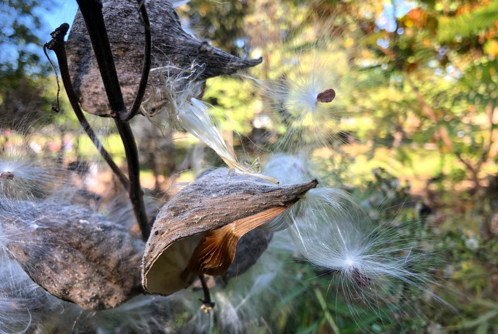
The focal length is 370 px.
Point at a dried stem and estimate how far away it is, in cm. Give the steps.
Location: (74, 102)
Opposite edges: (50, 33), (127, 190)
Size in the image = sqrt((127 - 50)^2 + (190 - 33)^2) = 175 px
Physical size ≈ 6.6 cm
Distance = focal length * physical size / size in the image = 370 * 6.6 / 175 = 14.0 cm
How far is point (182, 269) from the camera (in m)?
0.157
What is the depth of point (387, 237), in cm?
17.5
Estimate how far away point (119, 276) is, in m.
0.149
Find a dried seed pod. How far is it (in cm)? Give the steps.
Location: (209, 226)
Opposite edges: (142, 277), (315, 180)
Size in the image = sqrt((315 - 142)^2 + (277 - 180)^2) = 198 px
Physical size ≈ 6.9 cm
Distance = focal length * physical size / size in the image = 370 * 6.9 / 198 = 12.9 cm
